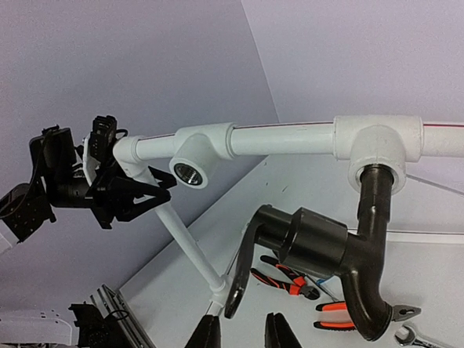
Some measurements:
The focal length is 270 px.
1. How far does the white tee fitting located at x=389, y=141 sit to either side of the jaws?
9.1 centimeters right
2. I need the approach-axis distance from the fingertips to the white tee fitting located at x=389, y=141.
8.6 centimeters
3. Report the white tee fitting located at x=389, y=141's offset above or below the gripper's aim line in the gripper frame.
4.8 centimeters up
